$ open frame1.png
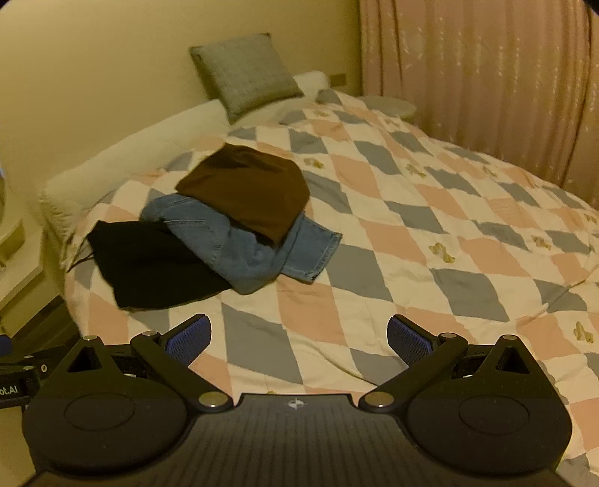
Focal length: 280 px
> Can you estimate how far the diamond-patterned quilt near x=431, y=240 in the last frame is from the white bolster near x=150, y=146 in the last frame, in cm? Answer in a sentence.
A string stretched from the white bolster near x=150, y=146 in the last frame to the diamond-patterned quilt near x=431, y=240 in the last frame would measure 98.4 centimeters.
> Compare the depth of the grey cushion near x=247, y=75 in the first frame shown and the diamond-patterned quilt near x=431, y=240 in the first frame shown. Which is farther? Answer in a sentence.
Of the pair the grey cushion near x=247, y=75 in the first frame shown and the diamond-patterned quilt near x=431, y=240 in the first frame shown, the one farther out is the grey cushion.
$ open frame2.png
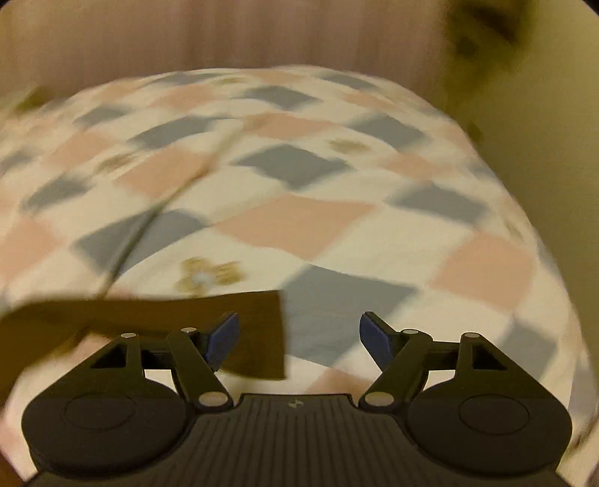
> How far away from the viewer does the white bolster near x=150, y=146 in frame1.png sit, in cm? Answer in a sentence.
Seen from the camera, the white bolster near x=150, y=146 in frame1.png lies at a depth of 87.3 centimeters.
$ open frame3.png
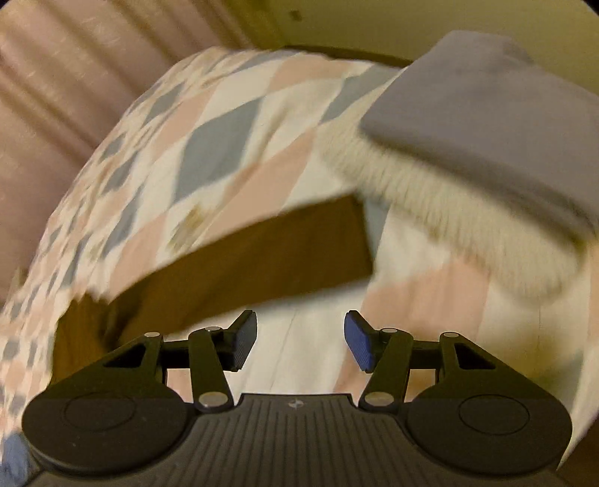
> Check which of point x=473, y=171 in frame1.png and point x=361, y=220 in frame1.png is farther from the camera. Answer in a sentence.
When point x=473, y=171 in frame1.png and point x=361, y=220 in frame1.png are compared by camera distance, the farther is point x=473, y=171 in frame1.png.
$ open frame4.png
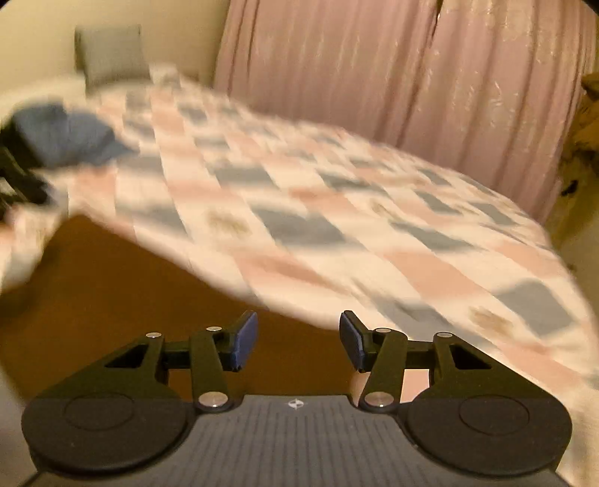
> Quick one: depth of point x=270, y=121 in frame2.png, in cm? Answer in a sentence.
The camera depth at point x=270, y=121 in frame2.png is 52.1 centimeters.
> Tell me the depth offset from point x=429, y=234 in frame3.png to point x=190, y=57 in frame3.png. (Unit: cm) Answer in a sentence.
Point x=190, y=57 in frame3.png sits deeper in the scene than point x=429, y=234 in frame3.png, by 58.7 centimeters.
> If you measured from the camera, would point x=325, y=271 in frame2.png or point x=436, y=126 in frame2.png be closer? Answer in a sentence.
Of point x=325, y=271 in frame2.png and point x=436, y=126 in frame2.png, nearest the camera position is point x=325, y=271 in frame2.png.
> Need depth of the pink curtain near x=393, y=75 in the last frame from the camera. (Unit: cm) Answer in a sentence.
The pink curtain near x=393, y=75 in the last frame lies at roughly 142.2 centimeters from the camera.
